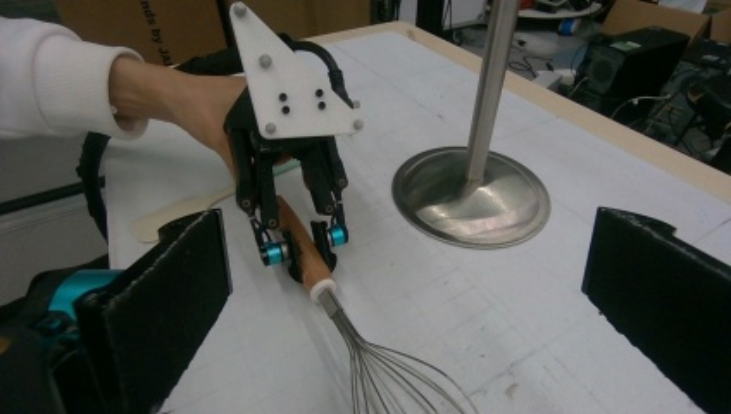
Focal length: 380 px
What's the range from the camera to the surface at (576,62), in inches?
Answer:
The surface at (576,62) appears at a camera distance of 85 in.
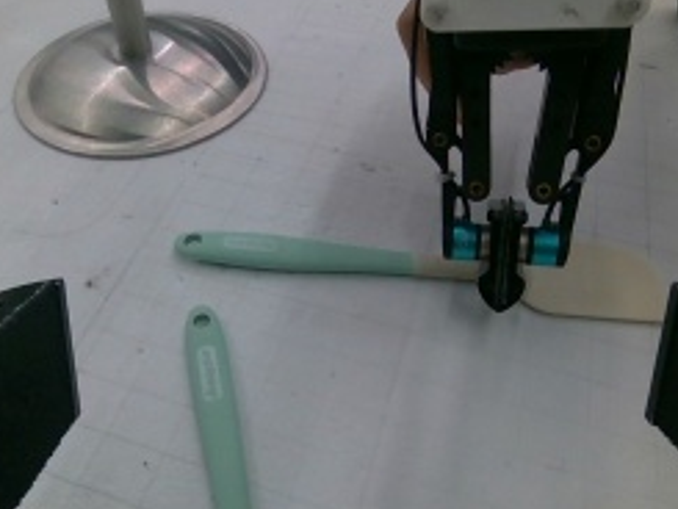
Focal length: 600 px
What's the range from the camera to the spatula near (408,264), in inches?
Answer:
The spatula near (408,264) appears at a camera distance of 11 in.
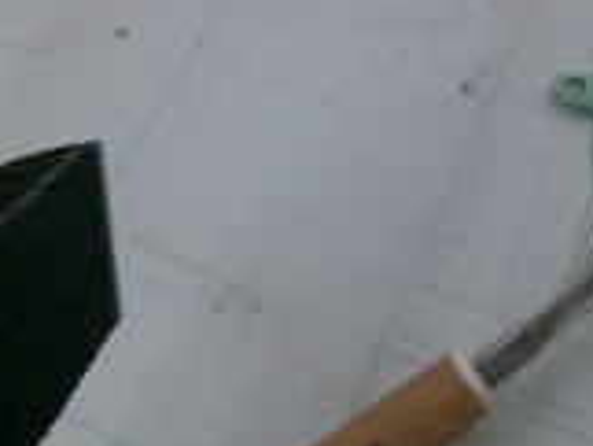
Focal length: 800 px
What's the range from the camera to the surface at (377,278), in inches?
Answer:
The surface at (377,278) appears at a camera distance of 11 in.
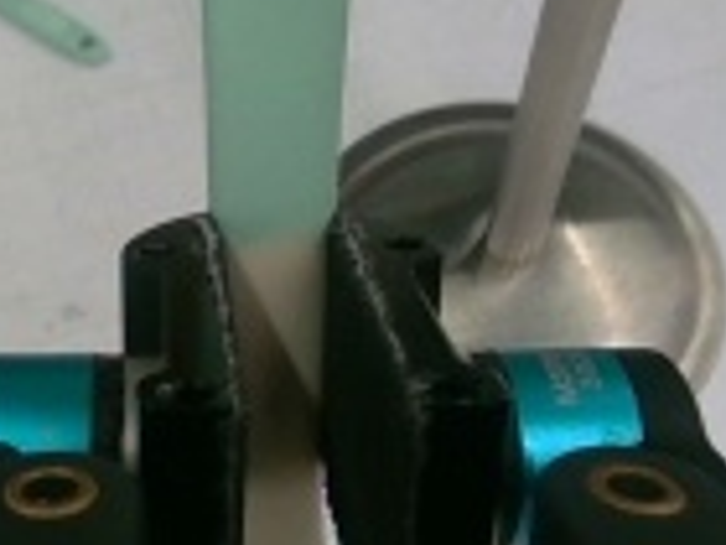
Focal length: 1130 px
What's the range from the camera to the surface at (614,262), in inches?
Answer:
The surface at (614,262) appears at a camera distance of 16 in.
